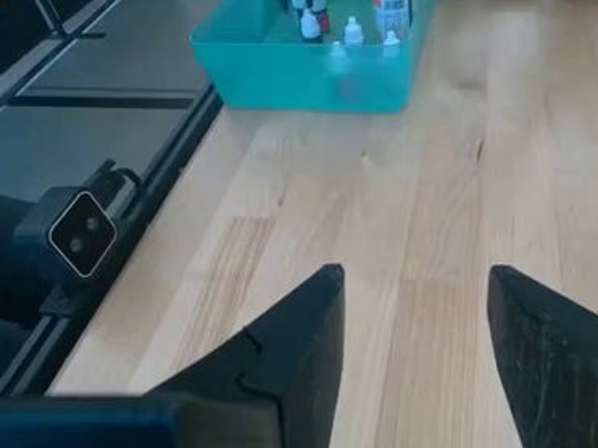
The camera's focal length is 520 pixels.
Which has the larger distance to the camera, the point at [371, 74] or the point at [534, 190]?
The point at [371, 74]
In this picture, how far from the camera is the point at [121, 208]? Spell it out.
Sixteen inches
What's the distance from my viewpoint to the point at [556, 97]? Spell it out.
Sixteen inches
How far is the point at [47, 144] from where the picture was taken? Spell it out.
Seventy-nine inches
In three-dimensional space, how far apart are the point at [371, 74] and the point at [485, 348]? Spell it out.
Nine inches
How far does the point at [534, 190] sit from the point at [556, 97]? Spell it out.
Five inches
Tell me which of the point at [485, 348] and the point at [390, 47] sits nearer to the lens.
The point at [485, 348]
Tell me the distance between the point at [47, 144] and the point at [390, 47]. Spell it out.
Seventy-five inches
